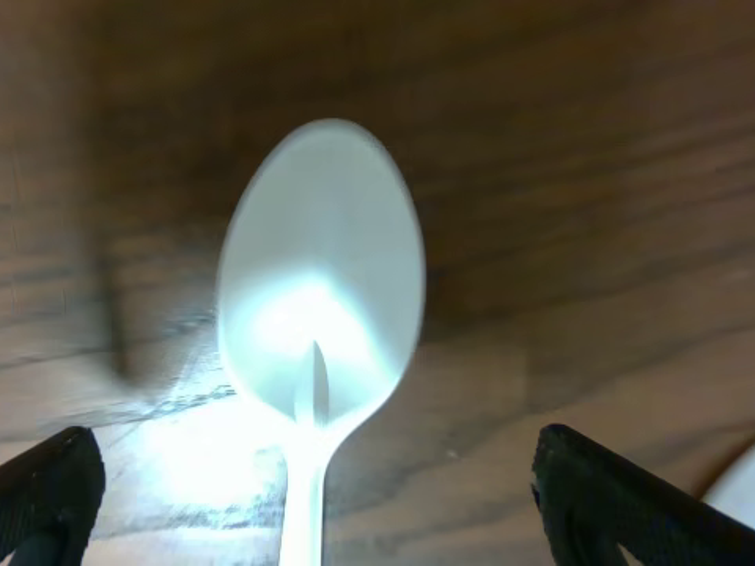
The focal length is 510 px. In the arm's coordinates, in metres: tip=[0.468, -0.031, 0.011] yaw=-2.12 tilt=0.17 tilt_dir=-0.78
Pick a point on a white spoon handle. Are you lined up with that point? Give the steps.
White spoon handle: at (304, 492)
Spot straight below the gripper: (305, 435)
Error right in the image ≈ 0.000 m
Error up in the image ≈ -0.021 m
Image right, in the arm's axes = (cos(yaw), sin(yaw)) = (cos(-2.12), sin(-2.12)) = (-0.522, -0.853)
Image up, in the arm's axes = (-sin(yaw), cos(yaw)) = (0.853, -0.522)
Move = error right × image right + error up × image up = 0.000 × (-0.522, -0.853) + (-0.021) × (0.853, -0.522) = (-0.018, 0.011) m
Target = tip + move = (0.468, -0.031) + (-0.018, 0.011) = (0.450, -0.020) m
Length of the move = √((-0.018)² + 0.011²) = 0.021 m
Lined up (within 0.02 m)? 0.021 ≥ 0.02, so no
